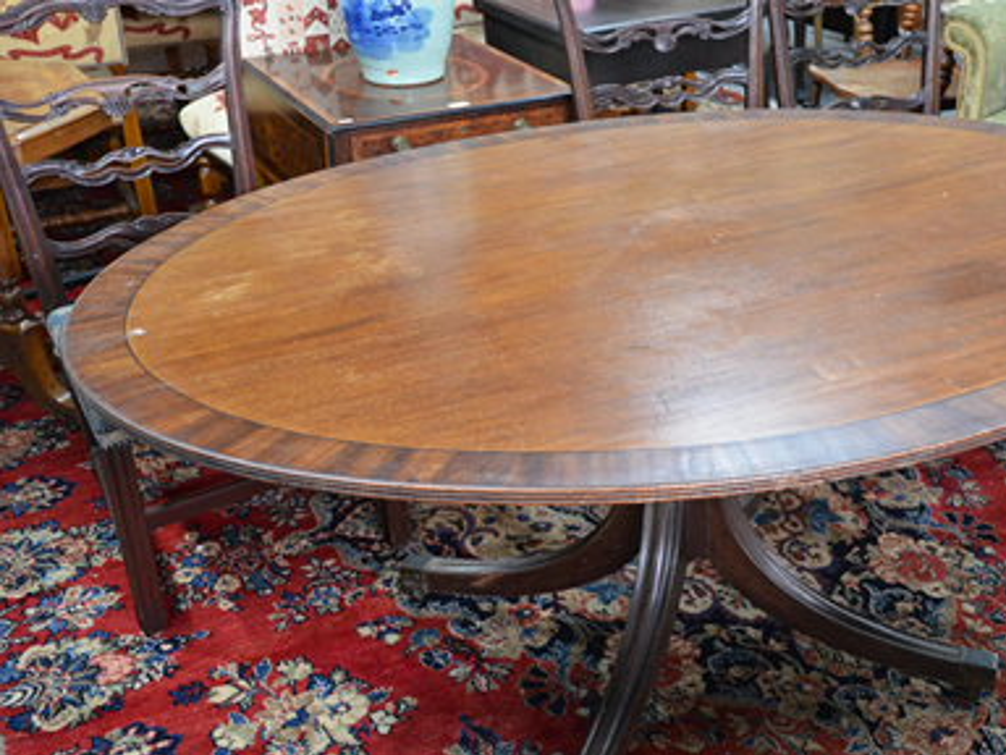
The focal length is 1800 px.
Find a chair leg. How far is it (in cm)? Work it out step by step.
Location: (132, 530)
Opposite edges: (111, 444), (155, 633)
Apparent size = sqrt((155 - 111)**2 + (633 - 444)**2) = 194 px
True size ~ 30.2 cm
Depth = focal length * true size / apparent size = 1800 * 30.2 / 194 = 280.2 cm
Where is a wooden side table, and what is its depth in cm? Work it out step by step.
Location: (389, 116)
Opposite edges: (252, 119), (569, 90)
Apparent size = sqrt((569 - 252)**2 + (119 - 90)**2) = 318 px
True size ~ 58.6 cm
Depth = focal length * true size / apparent size = 1800 * 58.6 / 318 = 331.7 cm
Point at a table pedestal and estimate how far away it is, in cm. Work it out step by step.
Location: (658, 614)
Opposite edges: (402, 593), (999, 661)
Apparent size = sqrt((999 - 402)**2 + (661 - 593)**2) = 601 px
True size ~ 89.0 cm
Depth = focal length * true size / apparent size = 1800 * 89.0 / 601 = 266.6 cm
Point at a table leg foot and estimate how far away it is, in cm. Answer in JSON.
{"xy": [627, 672], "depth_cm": 260.4}
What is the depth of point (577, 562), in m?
2.78
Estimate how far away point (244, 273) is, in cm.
231.7
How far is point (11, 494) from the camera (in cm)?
326.7
